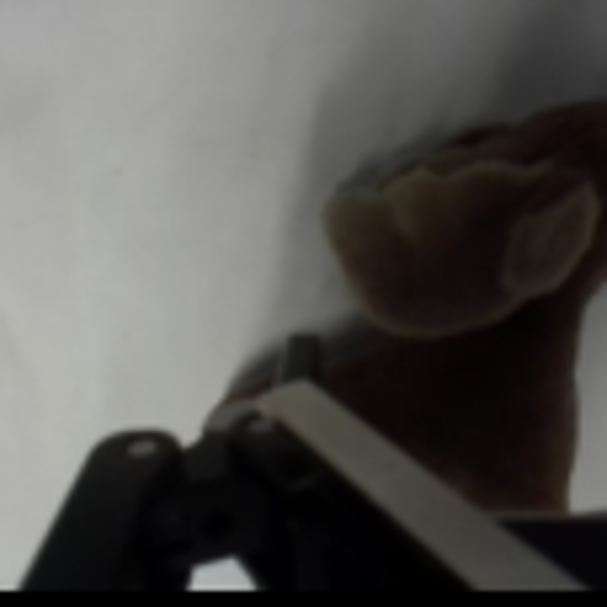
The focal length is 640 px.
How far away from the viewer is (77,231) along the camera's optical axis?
20.2 centimetres

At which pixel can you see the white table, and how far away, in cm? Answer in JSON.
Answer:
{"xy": [114, 87], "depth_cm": 18.7}

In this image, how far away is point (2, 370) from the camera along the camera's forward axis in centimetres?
22.1

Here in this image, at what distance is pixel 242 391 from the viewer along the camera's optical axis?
213mm

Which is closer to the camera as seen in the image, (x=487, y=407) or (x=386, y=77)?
(x=487, y=407)

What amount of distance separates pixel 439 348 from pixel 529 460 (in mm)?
32

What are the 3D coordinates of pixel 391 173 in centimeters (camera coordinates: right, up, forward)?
(2.6, 3.8, 18.5)

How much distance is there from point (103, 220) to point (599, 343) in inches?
6.18

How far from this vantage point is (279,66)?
0.179 meters

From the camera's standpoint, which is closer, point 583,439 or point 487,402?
point 487,402

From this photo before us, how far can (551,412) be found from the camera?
0.469 feet

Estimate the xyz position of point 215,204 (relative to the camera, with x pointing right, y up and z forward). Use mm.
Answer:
(-26, 30, 194)

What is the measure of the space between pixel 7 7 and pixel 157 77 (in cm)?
4.4

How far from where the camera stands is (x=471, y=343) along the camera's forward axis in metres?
0.147

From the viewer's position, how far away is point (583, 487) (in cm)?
21.2

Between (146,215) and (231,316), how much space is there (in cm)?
4.0

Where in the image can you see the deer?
[540,258]

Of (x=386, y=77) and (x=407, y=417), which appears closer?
(x=407, y=417)

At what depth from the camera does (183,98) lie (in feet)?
0.608
